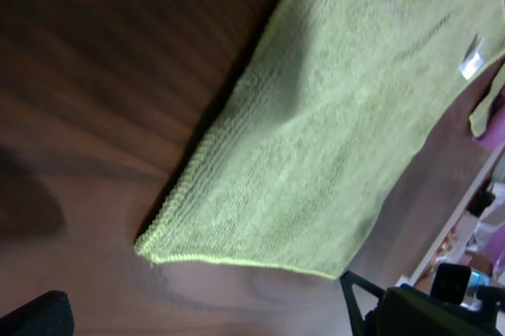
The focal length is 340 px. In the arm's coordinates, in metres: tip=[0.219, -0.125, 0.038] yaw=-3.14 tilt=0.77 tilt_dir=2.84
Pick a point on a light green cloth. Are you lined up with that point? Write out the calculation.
Light green cloth: at (351, 84)
Spot straight below the gripper: (121, 212)
Error right in the picture ≈ 0.142 m
Error up in the picture ≈ 0.016 m
Picture right, in the arm's axes = (cos(yaw), sin(yaw)) = (cos(-3.14), sin(-3.14)) = (-1.000, -0.002)
Picture up, in the arm's axes = (-sin(yaw), cos(yaw)) = (0.002, -1.000)
Move = error right * picture right + error up * picture up = 0.142 * (-1.000, -0.002) + 0.016 * (0.002, -1.000) = (-0.142, -0.016) m
Target = tip + move = (0.219, -0.125) + (-0.142, -0.016) = (0.077, -0.141) m
Length of the move = sqrt((-0.142)^2 + (-0.016)^2) = 0.143 m
Lined up (within 0.02 m)? 0.143 >= 0.02, so no
